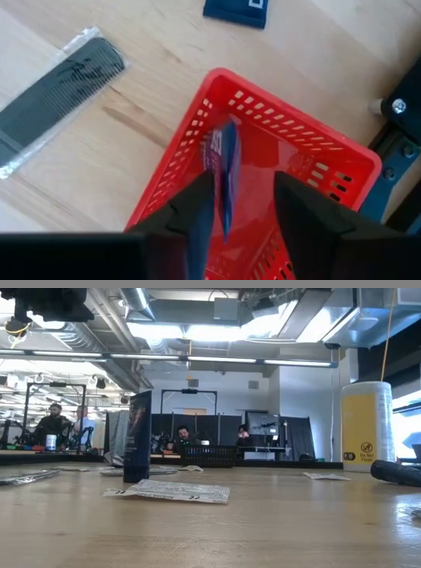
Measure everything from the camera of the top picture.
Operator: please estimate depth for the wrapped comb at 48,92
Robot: 18.3 cm
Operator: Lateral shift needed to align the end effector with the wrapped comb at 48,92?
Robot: 13.7 cm to the left
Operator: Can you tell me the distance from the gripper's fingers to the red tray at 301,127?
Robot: 5.9 cm
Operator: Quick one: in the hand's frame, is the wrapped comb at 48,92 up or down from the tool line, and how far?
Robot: 2.3 cm up
